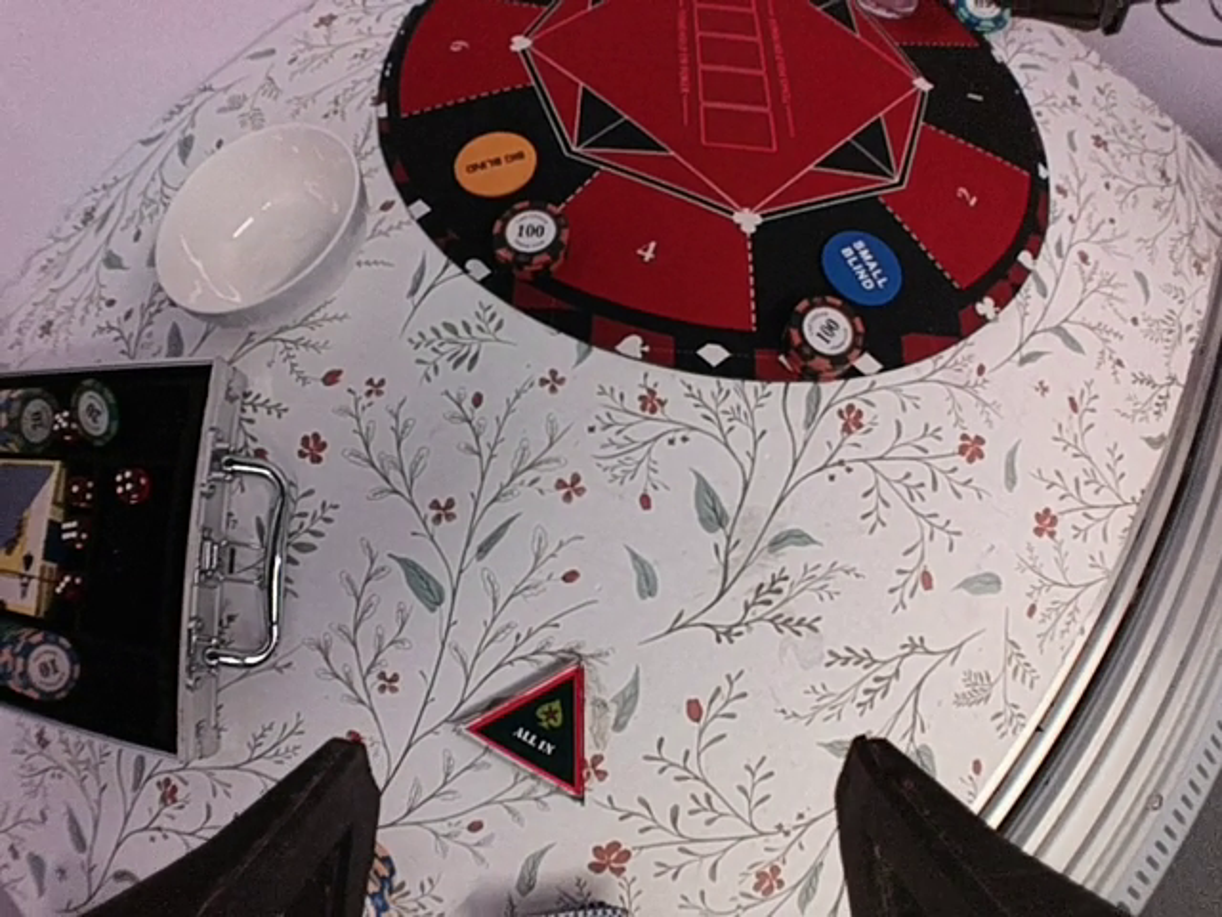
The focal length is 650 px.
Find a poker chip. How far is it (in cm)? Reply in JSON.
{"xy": [531, 230], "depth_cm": 32.4}
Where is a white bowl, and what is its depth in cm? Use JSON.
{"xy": [260, 234], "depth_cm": 31.4}
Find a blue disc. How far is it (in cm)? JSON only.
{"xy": [863, 268], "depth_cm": 33.4}
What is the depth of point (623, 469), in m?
0.31
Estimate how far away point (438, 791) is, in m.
0.27
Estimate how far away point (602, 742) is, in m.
0.28
